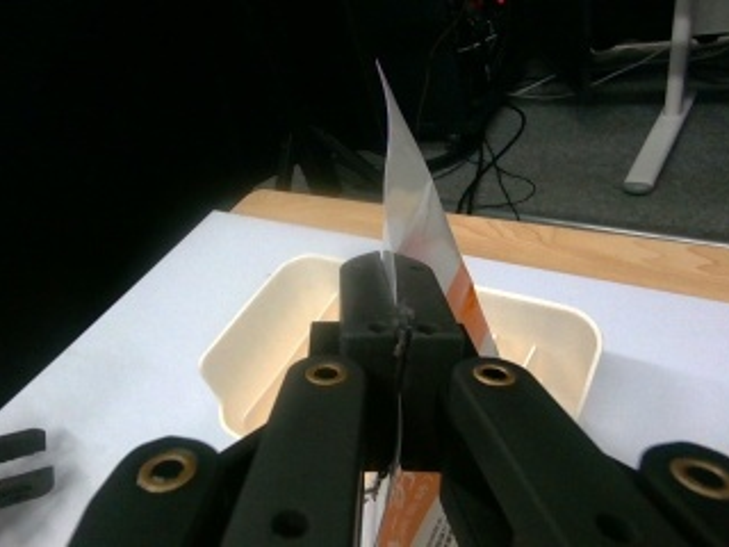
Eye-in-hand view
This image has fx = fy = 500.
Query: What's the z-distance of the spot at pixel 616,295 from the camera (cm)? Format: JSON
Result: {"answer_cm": 39.5}
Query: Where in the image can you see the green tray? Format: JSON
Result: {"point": null}
